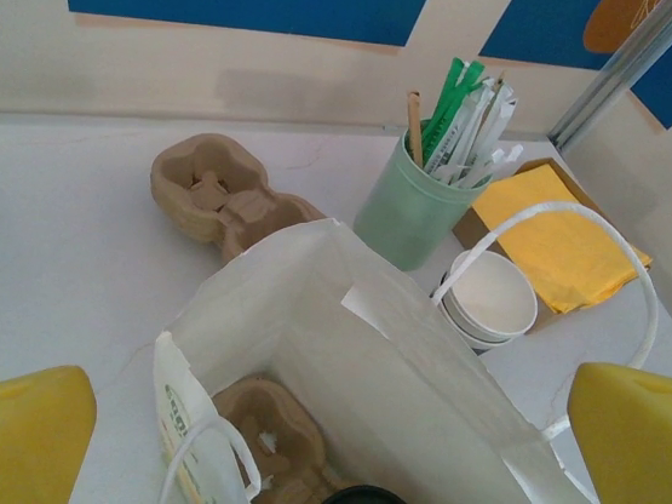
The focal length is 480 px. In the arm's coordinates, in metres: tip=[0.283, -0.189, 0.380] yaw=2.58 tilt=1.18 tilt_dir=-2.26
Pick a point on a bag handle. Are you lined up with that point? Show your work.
Bag handle: at (216, 422)
Spot straight below the gripper: (240, 497)
Offset right in the picture ≈ -0.014 m
Offset up in the picture ≈ 0.023 m
Picture right, in the arm's axes = (cos(yaw), sin(yaw)) = (cos(2.58), sin(2.58)) = (-0.846, 0.533)
Picture up, in the arm's axes = (-sin(yaw), cos(yaw)) = (-0.533, -0.846)
Move = offset right · picture right + offset up · picture up = -0.014 · (-0.846, 0.533) + 0.023 · (-0.533, -0.846) = (0.000, -0.027) m
Goal = tip + move = (0.283, -0.189) + (0.000, -0.027) = (0.283, -0.216) m
Distance to move = √(0.000² + (-0.027)²) = 0.027 m
Lined up (within 0.02 m)? 0.027 ≥ 0.02, so no
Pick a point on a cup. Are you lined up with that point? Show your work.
Cup: at (409, 212)
Spot straight below the gripper: (240, 497)
Offset right in the picture ≈ 0.169 m
Offset up in the picture ≈ 0.297 m
Picture right, in the arm's axes = (cos(yaw), sin(yaw)) = (cos(2.58), sin(2.58)) = (-0.846, 0.533)
Picture up, in the arm's axes = (-sin(yaw), cos(yaw)) = (-0.533, -0.846)
Move = offset right · picture right + offset up · picture up = 0.169 · (-0.846, 0.533) + 0.297 · (-0.533, -0.846) = (-0.301, -0.161) m
Goal = tip + move = (0.283, -0.189) + (-0.301, -0.161) = (-0.018, -0.350) m
Distance to move = √((-0.301)² + (-0.161)²) = 0.341 m
Lined up (within 0.02 m)? 0.341 ≥ 0.02, so no
